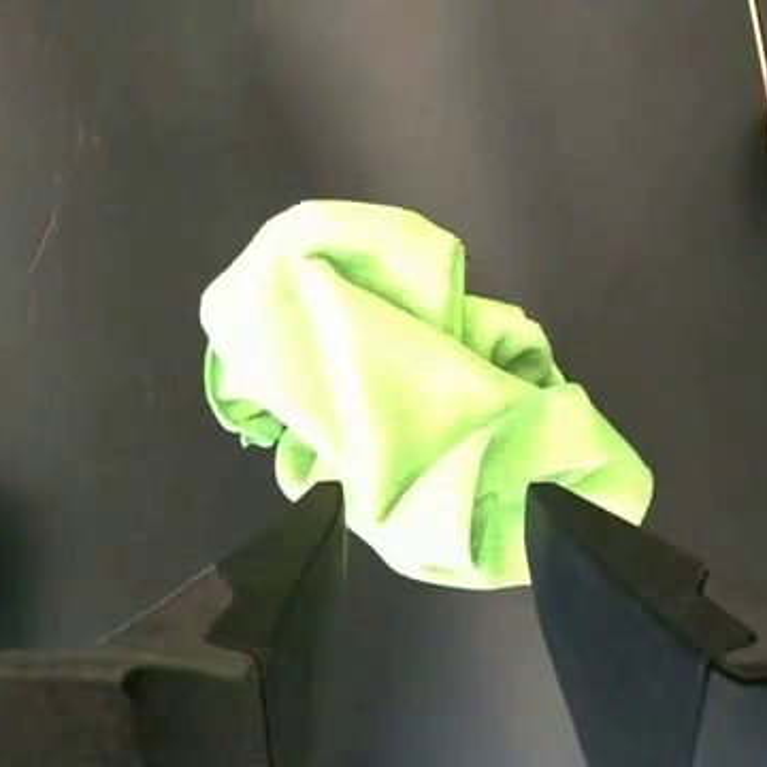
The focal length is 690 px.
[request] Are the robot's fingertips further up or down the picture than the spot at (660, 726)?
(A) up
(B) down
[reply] (A) up
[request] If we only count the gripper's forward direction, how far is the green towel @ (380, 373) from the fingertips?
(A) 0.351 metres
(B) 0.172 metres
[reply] (B) 0.172 metres
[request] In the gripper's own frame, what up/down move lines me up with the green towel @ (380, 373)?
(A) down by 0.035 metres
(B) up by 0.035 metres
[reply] (A) down by 0.035 metres
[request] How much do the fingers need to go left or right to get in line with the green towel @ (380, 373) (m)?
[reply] Left by 0.008 metres
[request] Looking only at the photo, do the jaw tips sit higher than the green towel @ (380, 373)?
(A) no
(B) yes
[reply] (A) no
